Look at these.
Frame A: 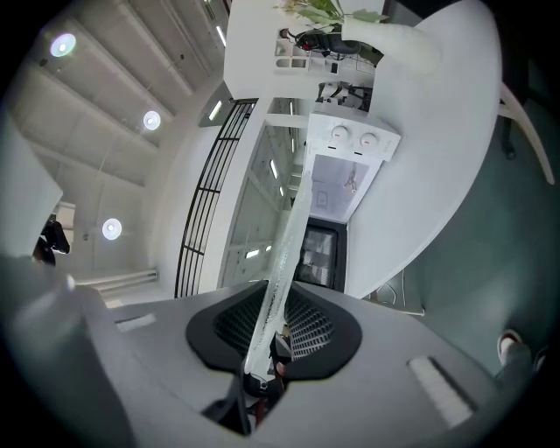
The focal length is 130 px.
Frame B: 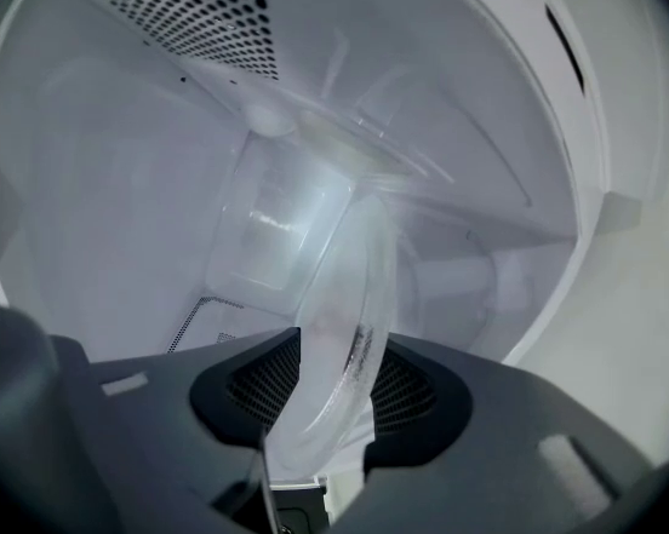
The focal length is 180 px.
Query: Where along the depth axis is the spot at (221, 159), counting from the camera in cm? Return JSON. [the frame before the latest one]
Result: {"result_cm": 307}
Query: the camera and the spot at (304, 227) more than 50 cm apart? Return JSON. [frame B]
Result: {"result": false}
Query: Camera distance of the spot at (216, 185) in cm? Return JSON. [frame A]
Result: {"result_cm": 301}
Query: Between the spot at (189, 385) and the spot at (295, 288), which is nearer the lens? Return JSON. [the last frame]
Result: {"result": "spot at (189, 385)"}
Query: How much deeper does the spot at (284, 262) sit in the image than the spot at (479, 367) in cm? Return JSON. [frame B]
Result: {"result_cm": 27}
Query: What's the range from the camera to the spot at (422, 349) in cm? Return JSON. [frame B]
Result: {"result_cm": 7}
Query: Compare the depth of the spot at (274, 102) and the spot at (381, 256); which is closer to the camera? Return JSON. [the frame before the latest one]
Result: {"result": "spot at (381, 256)"}
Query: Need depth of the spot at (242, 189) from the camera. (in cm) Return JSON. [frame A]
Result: {"result_cm": 288}
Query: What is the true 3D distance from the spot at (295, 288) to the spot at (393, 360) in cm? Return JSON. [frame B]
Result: {"result_cm": 29}
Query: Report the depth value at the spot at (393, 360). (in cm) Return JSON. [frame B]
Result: {"result_cm": 7}
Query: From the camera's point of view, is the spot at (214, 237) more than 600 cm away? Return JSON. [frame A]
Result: {"result": false}
